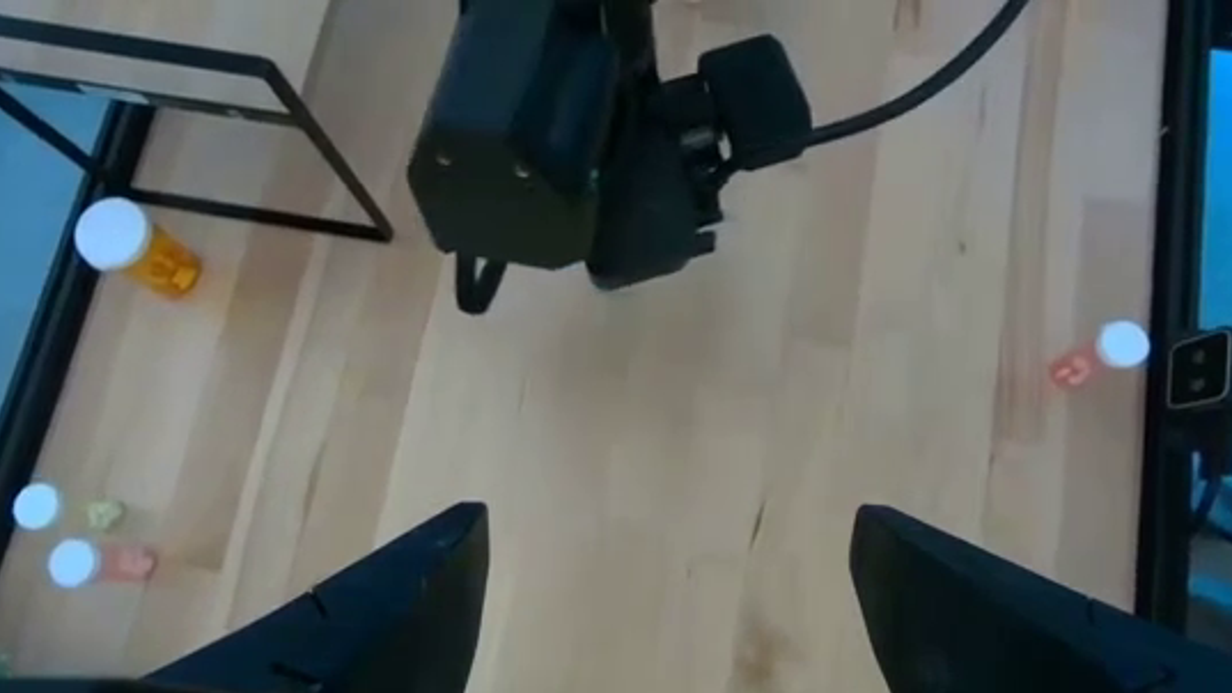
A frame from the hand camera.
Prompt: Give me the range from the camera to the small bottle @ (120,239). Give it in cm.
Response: 45.2

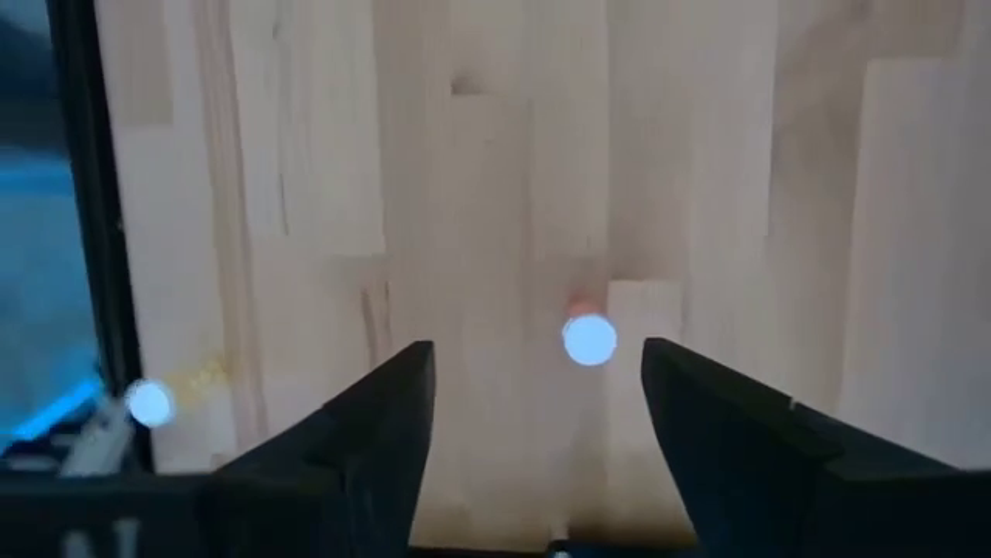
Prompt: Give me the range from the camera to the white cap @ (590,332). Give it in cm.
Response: 25.5

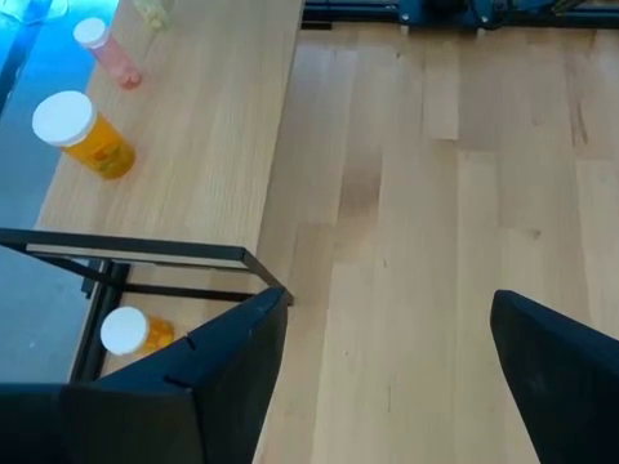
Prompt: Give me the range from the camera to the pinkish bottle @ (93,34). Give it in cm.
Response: 34.9

